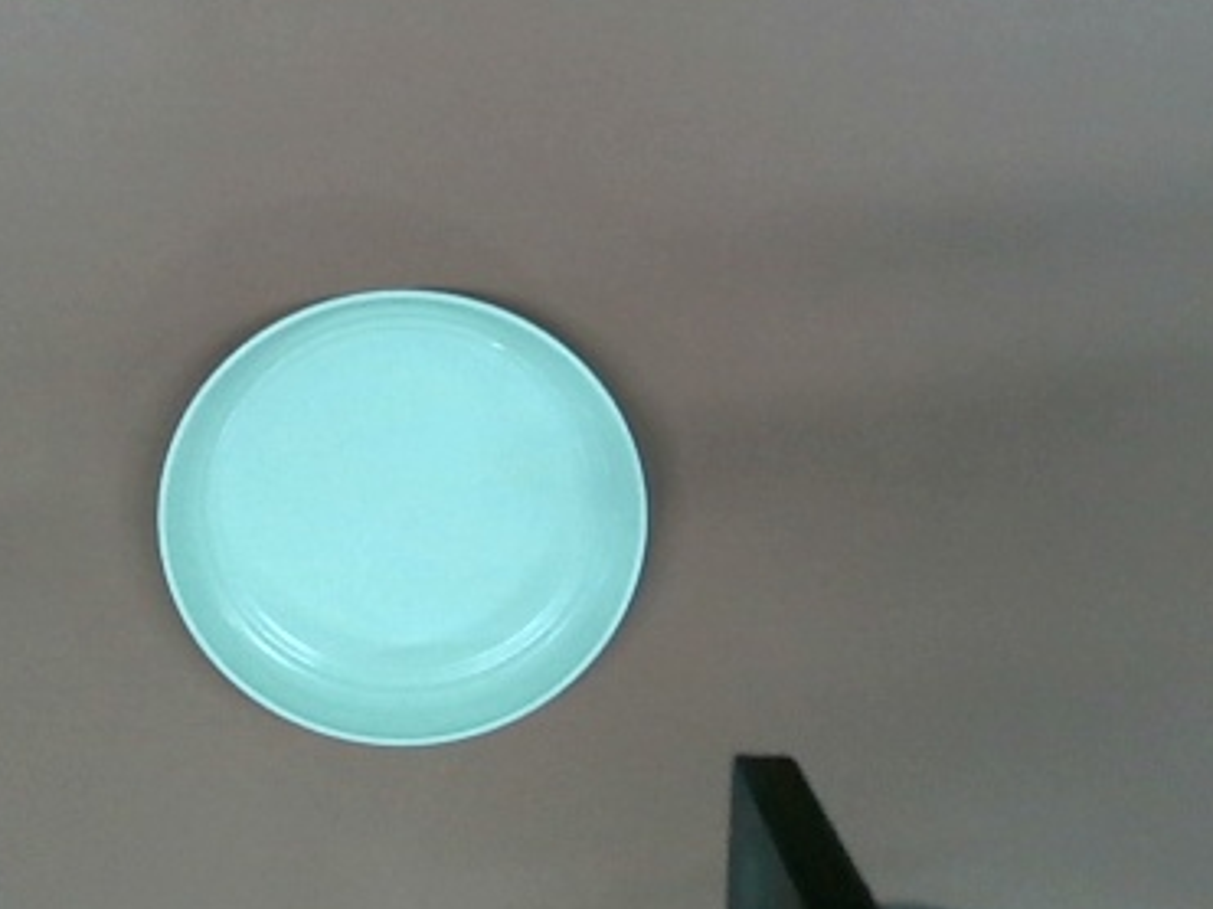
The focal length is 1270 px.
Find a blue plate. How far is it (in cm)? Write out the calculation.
Location: (403, 495)
Edge pixels: (161, 518), (645, 518)
Size in the image = 645 − 161 = 484 px
Real size ≈ 19.6 cm
Depth = focal length × real size / size in the image = 1270 × 19.6 / 484 = 51.4 cm
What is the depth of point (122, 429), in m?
0.526
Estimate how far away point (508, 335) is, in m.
0.506
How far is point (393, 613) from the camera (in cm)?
54.4
